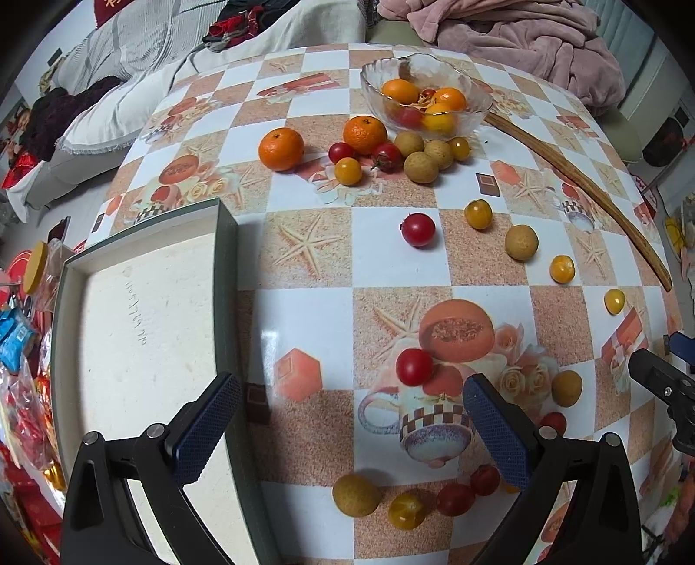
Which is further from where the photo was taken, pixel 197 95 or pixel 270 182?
pixel 197 95

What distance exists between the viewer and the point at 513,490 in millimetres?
119

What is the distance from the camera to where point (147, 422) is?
0.459 ft

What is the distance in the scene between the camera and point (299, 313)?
0.168 m

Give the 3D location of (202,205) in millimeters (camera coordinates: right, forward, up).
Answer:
(-104, 160, 65)

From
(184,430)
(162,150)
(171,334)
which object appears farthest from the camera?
(162,150)

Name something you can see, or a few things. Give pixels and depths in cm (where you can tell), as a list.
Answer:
- glass bowl (378, 82)
- empty shallow tray (130, 330): 16.2 cm
- pink blanket (521, 39)
- red tomato (414, 366): 13.9 cm
- longan (356, 496): 11.5 cm

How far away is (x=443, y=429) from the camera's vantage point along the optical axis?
0.143 meters

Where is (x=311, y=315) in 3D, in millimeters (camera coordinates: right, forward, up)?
(-25, 167, -12)

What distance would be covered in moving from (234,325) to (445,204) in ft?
0.578

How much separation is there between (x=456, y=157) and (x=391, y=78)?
0.425ft

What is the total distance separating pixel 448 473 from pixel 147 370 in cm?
22.1

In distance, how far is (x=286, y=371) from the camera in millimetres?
157

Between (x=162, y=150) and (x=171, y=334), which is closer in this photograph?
(x=171, y=334)

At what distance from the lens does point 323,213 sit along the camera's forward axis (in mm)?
191

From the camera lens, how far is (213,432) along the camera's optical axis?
0.261ft

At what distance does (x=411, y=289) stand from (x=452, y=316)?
0.105ft

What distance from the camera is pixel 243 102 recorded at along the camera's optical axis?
251mm
